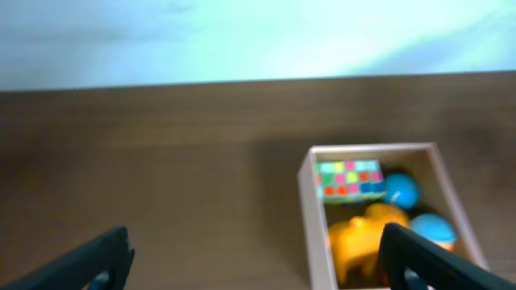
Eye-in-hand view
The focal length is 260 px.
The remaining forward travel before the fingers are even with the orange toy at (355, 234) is 7.7 inches.
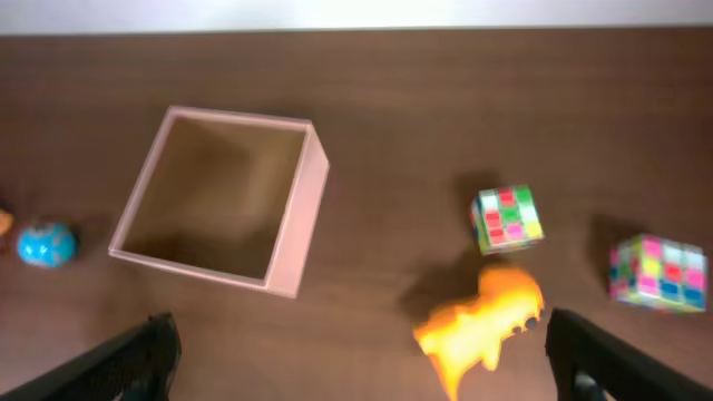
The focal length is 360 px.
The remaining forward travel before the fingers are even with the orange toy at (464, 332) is 7.9 inches.
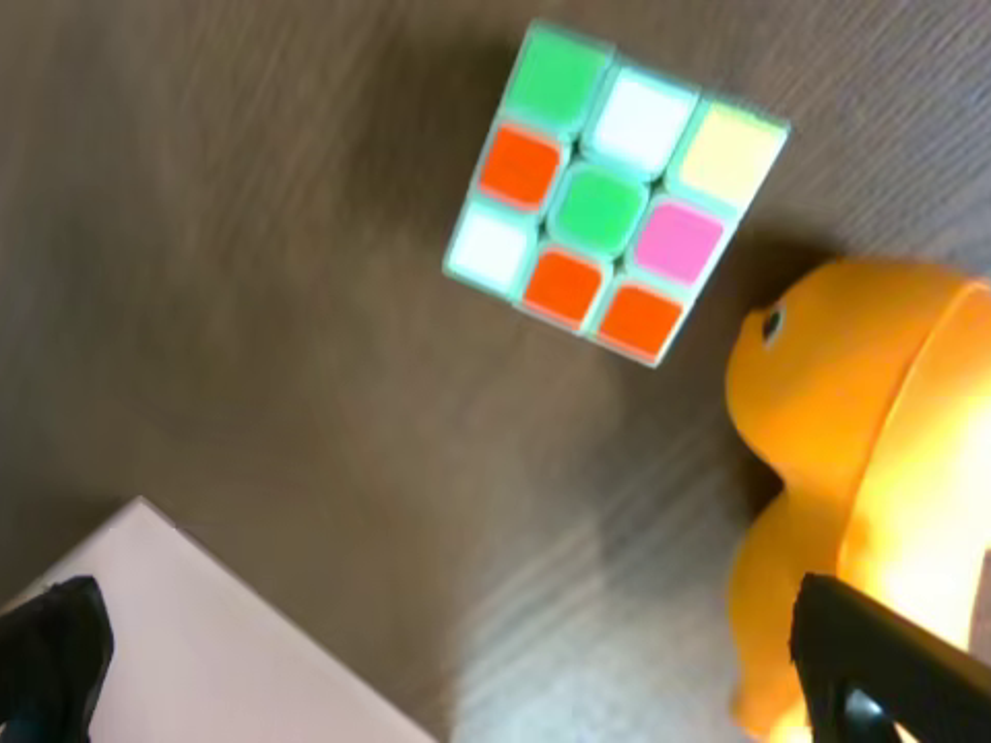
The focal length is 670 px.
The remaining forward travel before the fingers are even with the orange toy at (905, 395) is 2.1 inches.
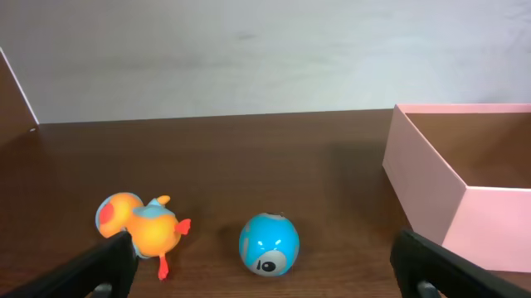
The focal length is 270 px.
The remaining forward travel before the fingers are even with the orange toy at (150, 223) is 5.5 inches.
